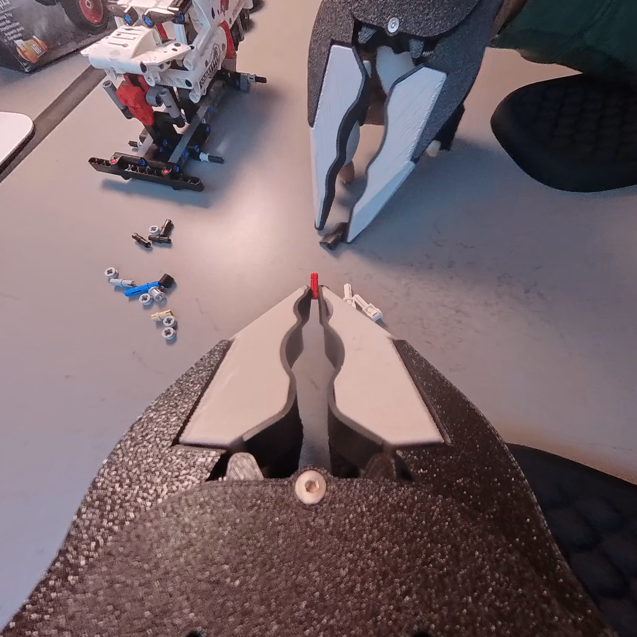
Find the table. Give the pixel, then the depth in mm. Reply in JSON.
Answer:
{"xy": [482, 310], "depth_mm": 179}

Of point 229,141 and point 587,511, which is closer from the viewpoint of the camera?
point 587,511

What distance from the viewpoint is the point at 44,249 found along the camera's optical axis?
0.208 m

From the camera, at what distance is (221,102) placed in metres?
0.281

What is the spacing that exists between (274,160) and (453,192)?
0.159 metres

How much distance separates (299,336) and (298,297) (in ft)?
0.078

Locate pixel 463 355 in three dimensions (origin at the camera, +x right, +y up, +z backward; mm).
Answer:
(91, -23, -167)

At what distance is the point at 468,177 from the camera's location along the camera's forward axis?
22.8 centimetres

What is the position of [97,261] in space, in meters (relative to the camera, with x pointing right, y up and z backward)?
(-0.168, 0.043, -0.203)

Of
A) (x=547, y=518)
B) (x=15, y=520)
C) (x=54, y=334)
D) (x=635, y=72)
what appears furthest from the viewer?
(x=635, y=72)

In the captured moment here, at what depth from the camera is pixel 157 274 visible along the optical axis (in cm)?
19.7

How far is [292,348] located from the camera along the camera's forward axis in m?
0.099

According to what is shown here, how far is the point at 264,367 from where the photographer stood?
8.5 cm

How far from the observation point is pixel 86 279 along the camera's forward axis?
0.197 m

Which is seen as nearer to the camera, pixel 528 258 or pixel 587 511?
pixel 587 511

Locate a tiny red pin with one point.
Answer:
[313,283]

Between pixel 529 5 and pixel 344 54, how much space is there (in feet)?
0.509

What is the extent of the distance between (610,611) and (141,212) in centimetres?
35.0

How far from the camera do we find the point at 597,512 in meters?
0.118
